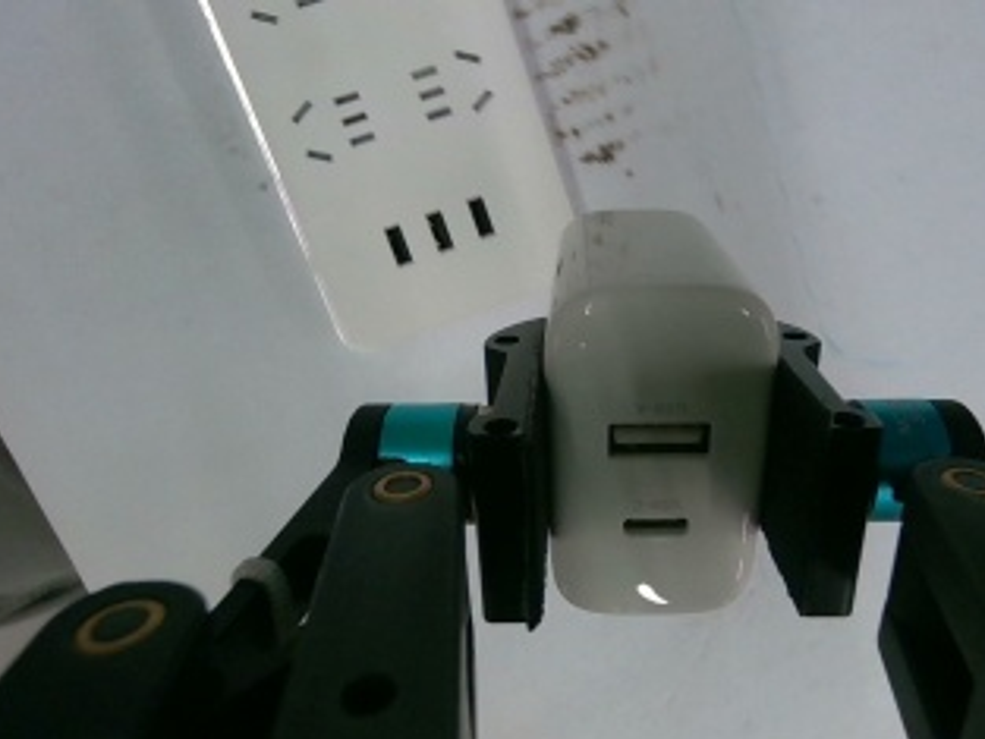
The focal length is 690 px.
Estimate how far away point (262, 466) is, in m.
0.25
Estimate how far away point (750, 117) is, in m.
0.25
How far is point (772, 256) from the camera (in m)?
0.26
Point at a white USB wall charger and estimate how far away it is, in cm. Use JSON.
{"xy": [659, 391], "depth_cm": 9.6}
